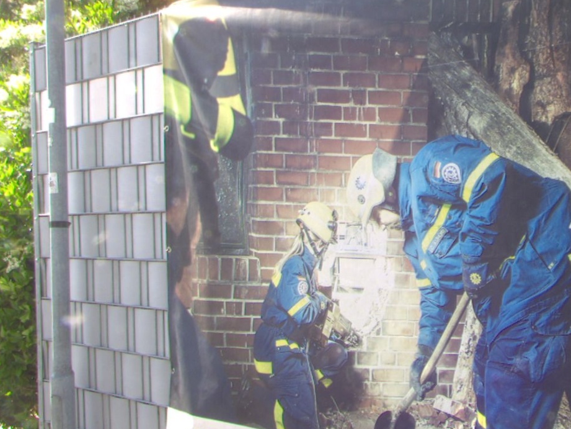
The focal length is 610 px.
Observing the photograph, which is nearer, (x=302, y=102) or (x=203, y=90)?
(x=302, y=102)

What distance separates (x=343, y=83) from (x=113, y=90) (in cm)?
129

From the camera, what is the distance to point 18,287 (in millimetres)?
3499

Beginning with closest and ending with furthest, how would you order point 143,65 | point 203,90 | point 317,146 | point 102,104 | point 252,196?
point 317,146, point 252,196, point 203,90, point 143,65, point 102,104

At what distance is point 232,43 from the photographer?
7.93ft

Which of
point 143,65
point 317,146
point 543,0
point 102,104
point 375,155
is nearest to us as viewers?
point 543,0

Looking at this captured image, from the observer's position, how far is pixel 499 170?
5.64ft

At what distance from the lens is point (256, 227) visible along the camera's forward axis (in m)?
2.32

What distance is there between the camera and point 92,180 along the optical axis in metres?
3.02

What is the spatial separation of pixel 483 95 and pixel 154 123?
1542 mm

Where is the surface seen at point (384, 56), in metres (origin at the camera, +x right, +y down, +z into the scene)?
(0.32, -0.49, 1.95)

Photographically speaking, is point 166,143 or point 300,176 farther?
point 166,143

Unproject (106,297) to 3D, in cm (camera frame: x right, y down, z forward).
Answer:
(-80, 37, 293)

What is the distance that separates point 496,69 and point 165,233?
63.2 inches

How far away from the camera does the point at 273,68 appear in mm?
2265

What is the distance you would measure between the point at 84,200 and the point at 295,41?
55.1 inches

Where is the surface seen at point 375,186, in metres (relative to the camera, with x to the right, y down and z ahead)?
(0.30, -0.09, 2.00)

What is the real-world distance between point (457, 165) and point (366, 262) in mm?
450

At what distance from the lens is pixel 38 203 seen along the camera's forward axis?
3564mm

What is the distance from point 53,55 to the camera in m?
3.02

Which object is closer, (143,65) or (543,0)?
(543,0)

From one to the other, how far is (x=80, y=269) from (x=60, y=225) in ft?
0.78

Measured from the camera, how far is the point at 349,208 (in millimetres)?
2090
